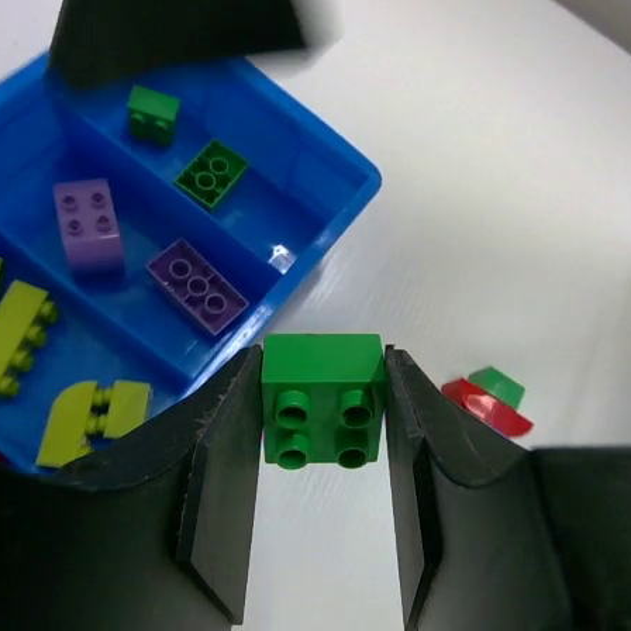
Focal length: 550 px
Q: An instruction says 'move ___ from the purple brick @ (186, 278) to reach the green two-by-two brick @ (324, 380)' in the camera's view. Which word would make it wrong, left or right?
A: left
Q: From the camera's view, the space between the green two-by-two brick @ (324, 380) and the purple brick @ (186, 278) lies on which side of the purple brick @ (186, 278), left or right?
A: right
Q: Does the green two-by-two brick @ (324, 380) miss out on being the less distant of it and the purple brick @ (186, 278) from the lens?
A: no
Q: If the purple brick @ (186, 278) and the green two-by-two brick @ (324, 380) were lined up directly in front of the lens without changing how far each is from it, which would stay fully visible, the purple brick @ (186, 278) or the green two-by-two brick @ (324, 380)?
A: the green two-by-two brick
